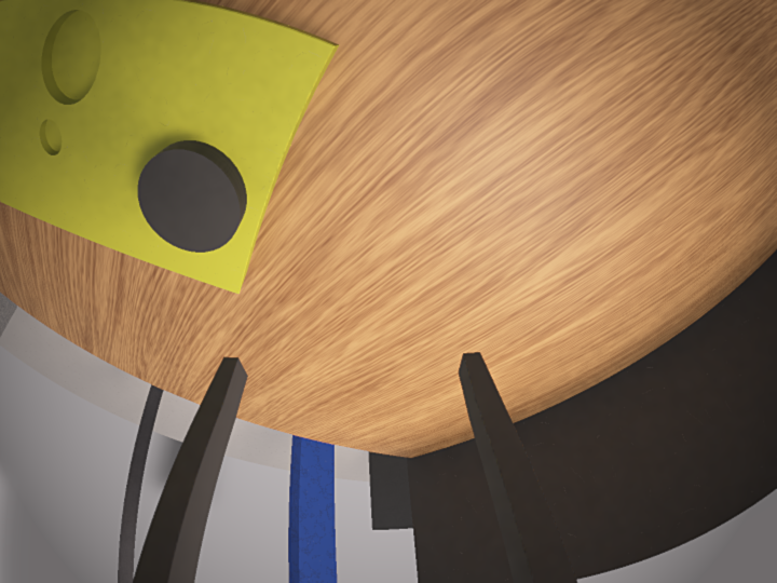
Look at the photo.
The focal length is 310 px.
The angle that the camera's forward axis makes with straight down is 47°.
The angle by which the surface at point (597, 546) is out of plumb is 0°.
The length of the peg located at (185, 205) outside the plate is 0.4 inches.
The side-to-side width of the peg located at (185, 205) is 2.2 inches.
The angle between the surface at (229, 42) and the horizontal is 0°.
